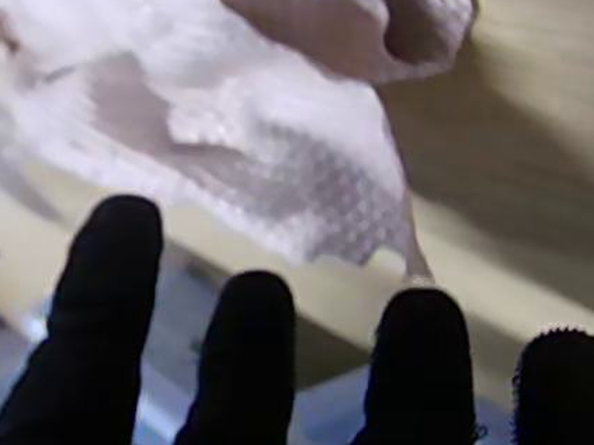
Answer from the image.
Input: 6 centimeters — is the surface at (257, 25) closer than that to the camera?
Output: No
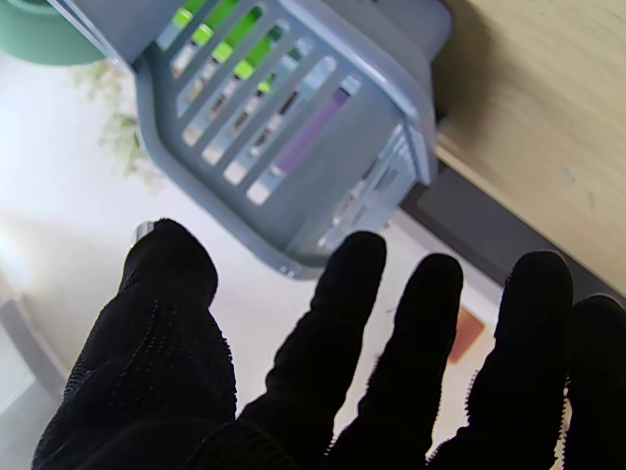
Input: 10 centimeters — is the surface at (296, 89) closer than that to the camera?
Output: No
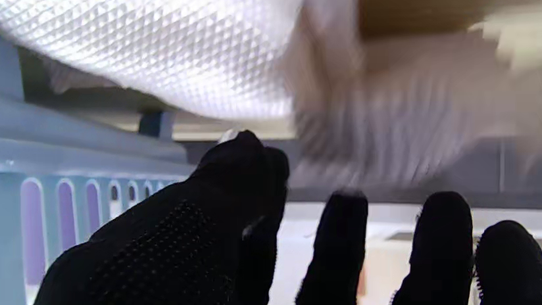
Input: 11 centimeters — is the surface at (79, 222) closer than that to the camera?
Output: No
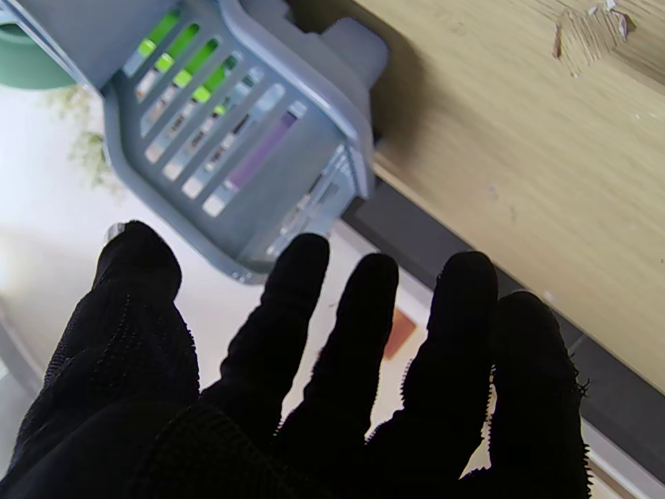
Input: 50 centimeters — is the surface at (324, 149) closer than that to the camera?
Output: Yes
